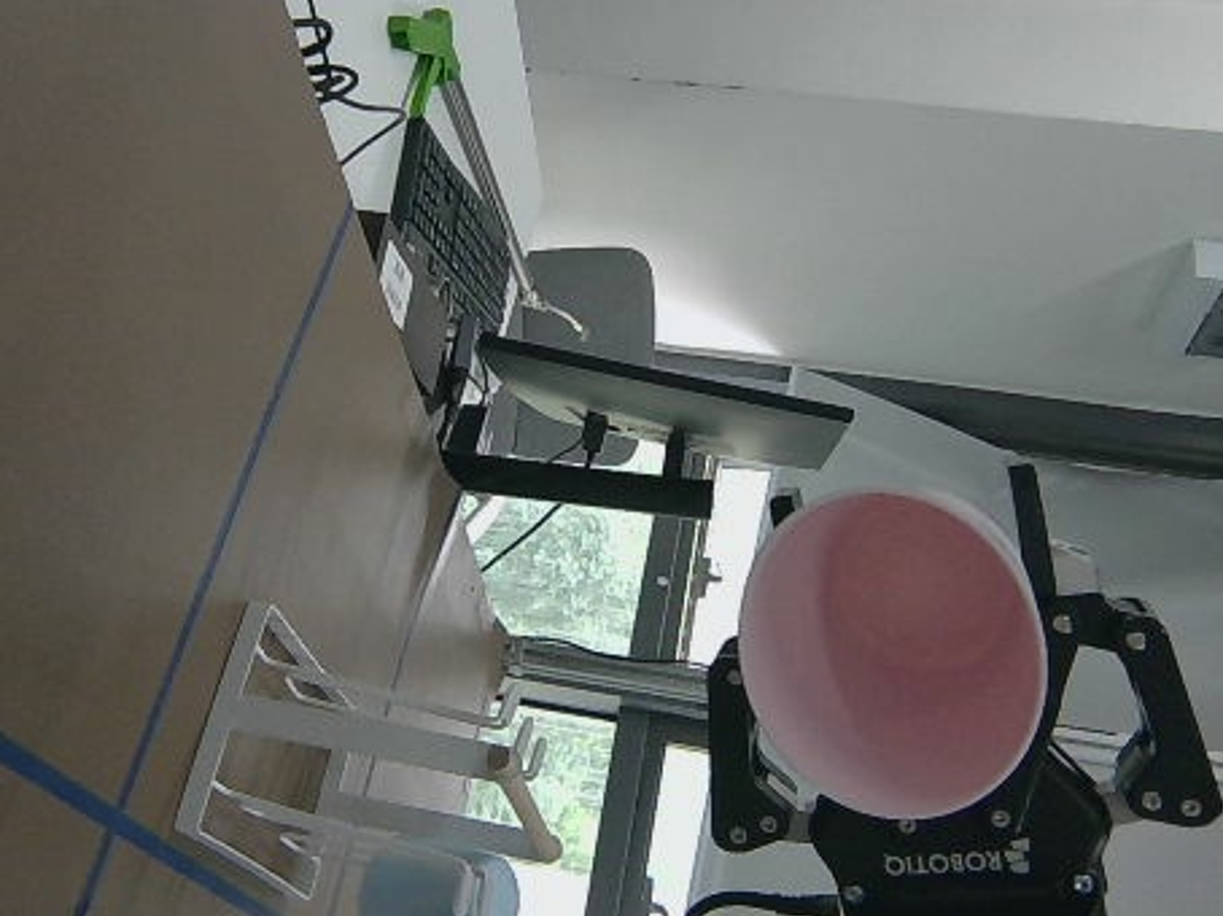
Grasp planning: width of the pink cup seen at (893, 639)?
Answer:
approximately 8.7 cm
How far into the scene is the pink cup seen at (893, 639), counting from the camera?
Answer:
approximately 41.2 cm
